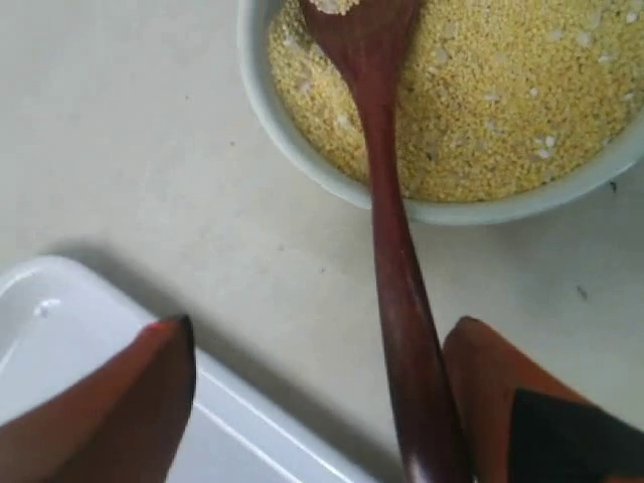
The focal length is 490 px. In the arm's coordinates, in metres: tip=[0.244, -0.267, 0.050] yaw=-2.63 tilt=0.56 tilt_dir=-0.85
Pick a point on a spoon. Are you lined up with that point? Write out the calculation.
Spoon: at (397, 273)
Spot straight below the gripper: (347, 339)
Error right in the picture ≈ 0.017 m
Error up in the picture ≈ 0.018 m
Picture right, in the arm's axes = (cos(yaw), sin(yaw)) = (cos(-2.63), sin(-2.63)) = (-0.872, -0.490)
Picture up, in the arm's axes = (-sin(yaw), cos(yaw)) = (0.490, -0.872)
Move = error right × picture right + error up × picture up = 0.017 × (-0.872, -0.490) + 0.018 × (0.490, -0.872) = (-0.006, -0.024) m
Target = tip + move = (0.244, -0.267) + (-0.006, -0.024) = (0.238, -0.291) m
Distance to move = √((-0.006)² + (-0.024)²) = 0.025 m
Lined up (within 0.02 m)? 0.025 ≥ 0.02, so no
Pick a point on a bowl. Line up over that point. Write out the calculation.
Bowl: at (303, 151)
Spot straight below the gripper: (347, 339)
Error right in the picture ≈ -0.009 m
Error up in the picture ≈ 0.054 m
Picture right, in the arm's axes = (cos(yaw), sin(yaw)) = (cos(-2.63), sin(-2.63)) = (-0.872, -0.490)
Picture up, in the arm's axes = (-sin(yaw), cos(yaw)) = (0.490, -0.872)
Move = error right × picture right + error up × picture up = -0.009 × (-0.872, -0.490) + 0.054 × (0.490, -0.872) = (0.034, -0.043) m
Target = tip + move = (0.244, -0.267) + (0.034, -0.043) = (0.278, -0.310) m
Distance to move = √(0.034² + (-0.043)²) = 0.055 m
Lined up before moving (within 0.02 m)? 0.055 ≥ 0.02, so no
